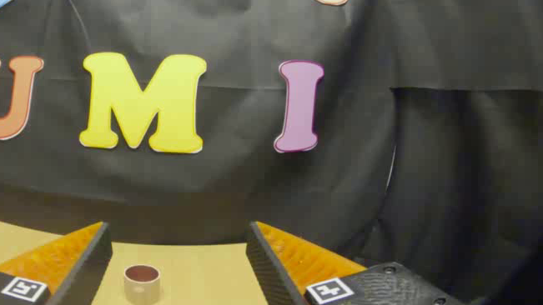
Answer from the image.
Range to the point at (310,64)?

~755mm.

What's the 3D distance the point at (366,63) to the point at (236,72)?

~462mm.

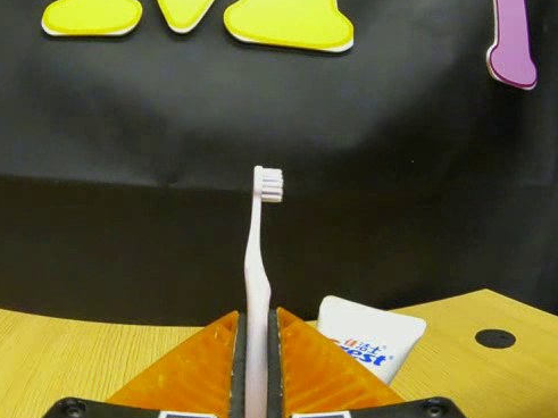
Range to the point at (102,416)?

~66mm.

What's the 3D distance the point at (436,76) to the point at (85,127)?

~411mm.

